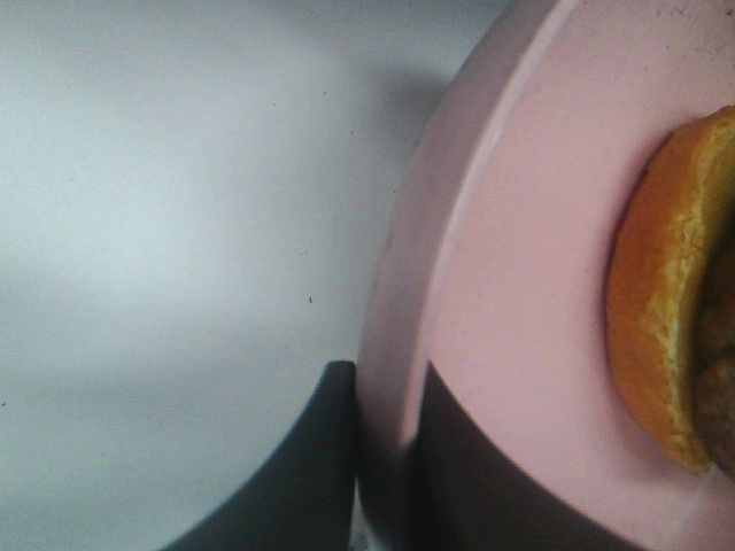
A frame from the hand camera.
the camera and pixel (403, 387) more than 0.049 metres apart? True or false?
True.
the camera and pixel (319, 208) more than 0.4 metres apart? True or false?
False.
the camera and pixel (269, 396) more than 0.1 metres apart? True or false?
True.
the camera and pixel (690, 307) more than 0.2 metres apart? True or false?
False.
the camera and pixel (248, 524) more than 0.03 metres apart? True or false?
True.
the camera and pixel (659, 261) more than 0.3 metres apart? True or false?
False.
Guess how far pixel (555, 296) is from the lens. (in m)
Roughly 0.141 metres from the viewpoint.
